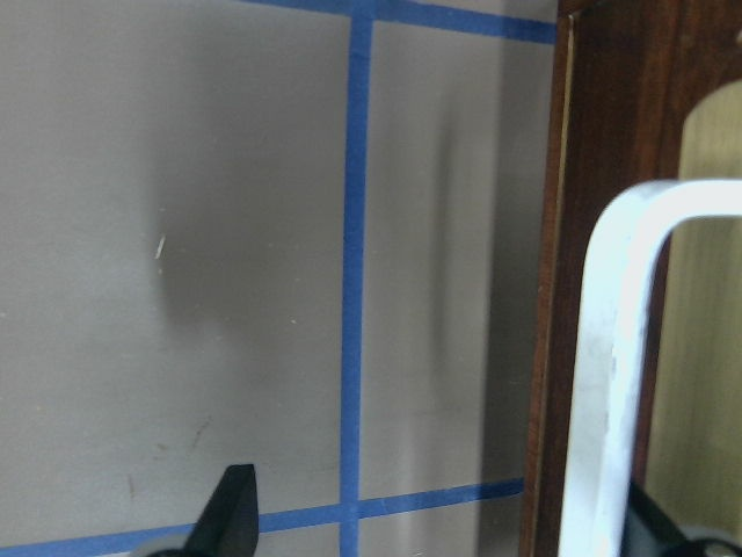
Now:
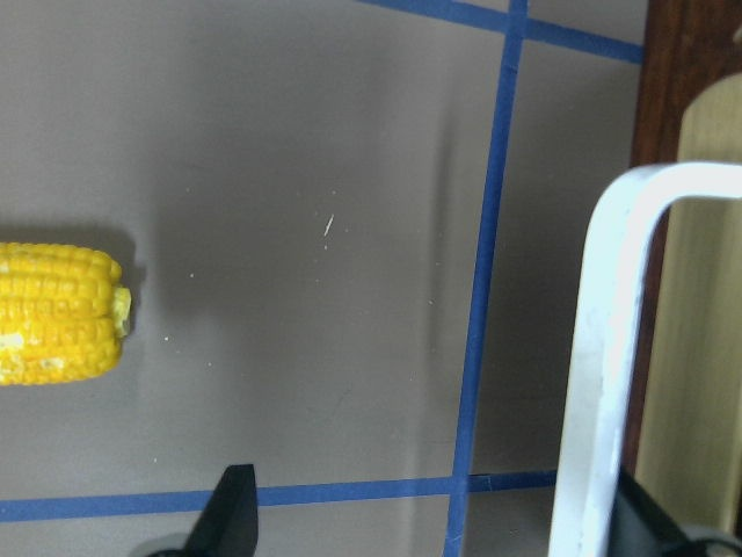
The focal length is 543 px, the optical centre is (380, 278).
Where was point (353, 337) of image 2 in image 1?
[205, 365]
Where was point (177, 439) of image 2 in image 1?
[9, 489]
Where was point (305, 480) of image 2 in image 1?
[168, 521]
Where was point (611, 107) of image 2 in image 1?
[487, 92]
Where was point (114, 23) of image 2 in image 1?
out of view
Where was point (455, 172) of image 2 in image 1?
[306, 176]
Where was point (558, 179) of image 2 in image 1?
[431, 176]
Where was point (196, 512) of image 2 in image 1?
out of view
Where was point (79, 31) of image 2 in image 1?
out of view
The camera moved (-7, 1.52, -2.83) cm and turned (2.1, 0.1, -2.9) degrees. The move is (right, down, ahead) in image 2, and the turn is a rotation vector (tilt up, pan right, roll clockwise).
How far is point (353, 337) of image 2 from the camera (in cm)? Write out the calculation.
Match in image 1: (205, 365)
Lens distortion: small
Without the rotation = (205, 365) rotated by (-2.1, -0.1, 2.9) degrees = (198, 377)
Shift in x = 198 - 353 = -155 px
Pixels from centre = 198 - 380 = -182 px
Depth = (focal length * move right - pixels from centre * move ahead) / shift = (543 * (-7) - (-182) * (-2.83)) / (-155) = (-3801 - 515.06) / (-155) = -4316.06 / (-155) = 27.8 cm
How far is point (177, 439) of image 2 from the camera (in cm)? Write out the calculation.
Match in image 1: (9, 489)
Lens distortion: small
Without the rotation = (9, 489) rotated by (-2.1, -0.1, 2.9) degrees = (-9, 493)
Shift in x = -9 - 177 = -186 px
Pixels from centre = -9 - 380 = -389 px
Depth = (focal length * move right - pixels from centre * move ahead) / shift = (543 * (-7) - (-389) * (-2.83)) / (-186) = (-3801 - 1100.87) / (-186) = -4901.87 / (-186) = 26.4 cm
